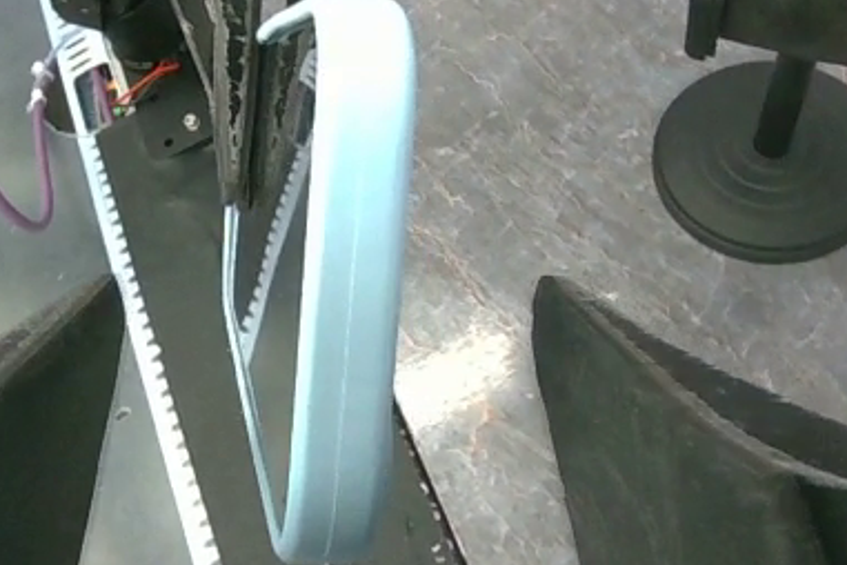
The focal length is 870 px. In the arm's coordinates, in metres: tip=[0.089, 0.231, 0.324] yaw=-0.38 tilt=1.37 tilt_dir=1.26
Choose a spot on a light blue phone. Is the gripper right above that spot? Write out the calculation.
Light blue phone: pixel (314, 334)
Where the gripper would land: (532, 519)
Error right in the image ≈ 0.013 m, ignoring height (the point only appears left of the landing spot because of the viewpoint)
Error up in the image ≈ -0.021 m, ignoring height (the point only appears above the landing spot because of the viewpoint)
Image right, in the arm's axes = (cos(yaw), sin(yaw)) = (cos(-0.38), sin(-0.38)) = (0.929, -0.371)
Image up, in the arm's axes = (-sin(yaw), cos(yaw)) = (0.371, 0.929)
Move = error right × image right + error up × image up = 0.013 × (0.929, -0.371) + (-0.021) × (0.371, 0.929) = (0.004, -0.024) m
New position = tip + move = (0.089, 0.231) + (0.004, -0.024) = (0.093, 0.207) m
Distance to move = √(0.004² + (-0.024)²) = 0.024 m
Lined up (within 0.02 m)? 0.024 ≥ 0.02, so no
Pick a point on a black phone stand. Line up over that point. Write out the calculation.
Black phone stand: pixel (774, 161)
Where the gripper would land: (532, 519)
Error right in the image ≈ 0.140 m
Error up in the image ≈ 0.159 m
Image right, in the arm's axes = (cos(yaw), sin(yaw)) = (cos(-0.38), sin(-0.38)) = (0.929, -0.371)
Image up, in the arm's axes = (-sin(yaw), cos(yaw)) = (0.371, 0.929)
Move = error right × image right + error up × image up = 0.140 × (0.929, -0.371) + 0.159 × (0.371, 0.929) = (0.189, 0.096) m
New position = tip + move = (0.089, 0.231) + (0.189, 0.096) = (0.278, 0.327) m
Distance to move = √(0.189² + 0.096²) = 0.212 m
Already lined up (within 0.02 m)? 0.212 ≥ 0.02, so no
